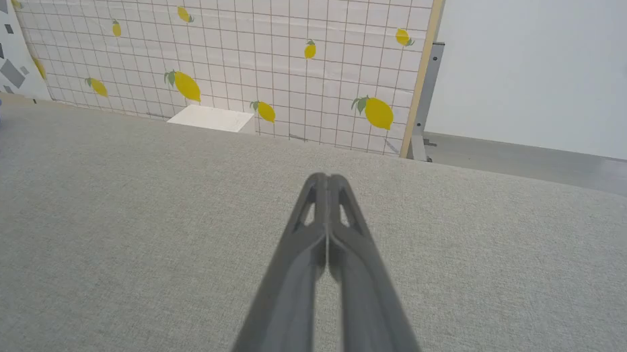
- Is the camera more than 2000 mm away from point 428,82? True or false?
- false
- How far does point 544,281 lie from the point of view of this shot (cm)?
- 28.7 cm
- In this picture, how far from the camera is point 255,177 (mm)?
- 388 mm
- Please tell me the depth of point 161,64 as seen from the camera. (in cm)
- 99.3 cm
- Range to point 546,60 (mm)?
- 882 mm
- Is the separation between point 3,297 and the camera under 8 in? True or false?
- false
